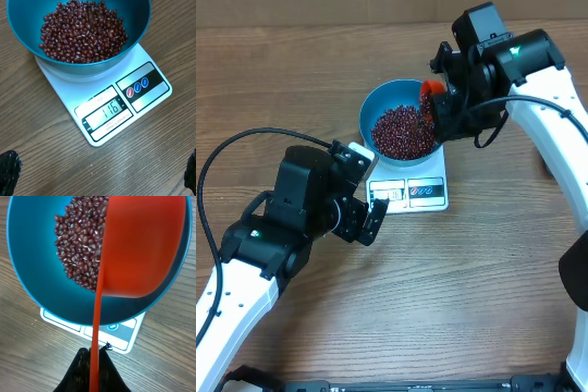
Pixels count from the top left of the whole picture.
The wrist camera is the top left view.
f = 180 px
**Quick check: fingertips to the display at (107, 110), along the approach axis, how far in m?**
About 0.149 metres, forward only.

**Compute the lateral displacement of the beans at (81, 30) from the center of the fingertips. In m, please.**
My estimate is 0.034 metres to the left.

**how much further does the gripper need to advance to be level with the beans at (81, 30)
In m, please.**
It's 0.189 metres.

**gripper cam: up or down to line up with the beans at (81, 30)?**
Looks like up.

